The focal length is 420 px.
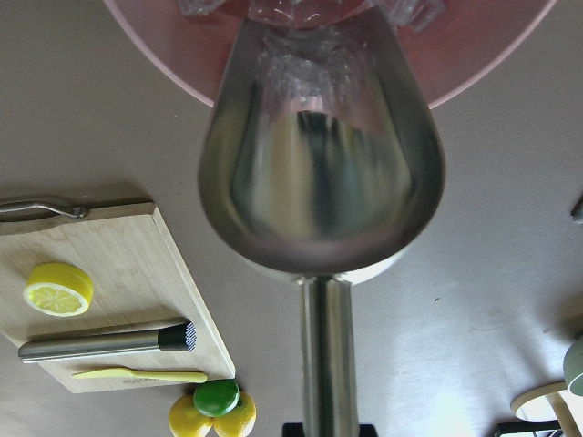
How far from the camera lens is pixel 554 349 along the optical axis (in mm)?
604

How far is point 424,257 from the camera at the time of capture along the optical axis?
1.453ft

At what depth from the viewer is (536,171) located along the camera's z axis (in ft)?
1.200

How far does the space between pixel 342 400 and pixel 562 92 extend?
31.3 cm

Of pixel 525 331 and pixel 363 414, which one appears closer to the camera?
pixel 525 331

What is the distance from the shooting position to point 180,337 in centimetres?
46.4

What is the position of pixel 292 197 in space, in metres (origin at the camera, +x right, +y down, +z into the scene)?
(0.000, -0.006, 0.133)

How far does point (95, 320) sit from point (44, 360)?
82mm

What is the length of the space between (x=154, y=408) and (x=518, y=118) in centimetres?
66.9

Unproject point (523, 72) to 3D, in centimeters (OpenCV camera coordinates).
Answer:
(16.5, -10.3, 30.0)

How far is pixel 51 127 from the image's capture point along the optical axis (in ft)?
1.036

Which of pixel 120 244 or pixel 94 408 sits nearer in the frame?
pixel 120 244

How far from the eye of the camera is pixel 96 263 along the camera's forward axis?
15.82 inches

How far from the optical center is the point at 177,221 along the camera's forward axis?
1.280ft

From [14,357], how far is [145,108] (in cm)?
44.8

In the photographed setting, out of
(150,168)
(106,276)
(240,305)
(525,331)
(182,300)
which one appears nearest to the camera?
(150,168)

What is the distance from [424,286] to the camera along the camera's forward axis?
480 mm

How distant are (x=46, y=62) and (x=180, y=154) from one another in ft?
0.355

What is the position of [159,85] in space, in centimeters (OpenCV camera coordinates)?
(-9.3, -9.3, 29.5)

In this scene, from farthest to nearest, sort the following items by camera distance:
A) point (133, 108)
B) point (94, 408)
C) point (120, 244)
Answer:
point (94, 408) → point (120, 244) → point (133, 108)

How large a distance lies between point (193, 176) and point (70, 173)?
0.100m

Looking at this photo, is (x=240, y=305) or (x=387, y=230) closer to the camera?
(x=387, y=230)

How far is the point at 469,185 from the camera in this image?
0.374m
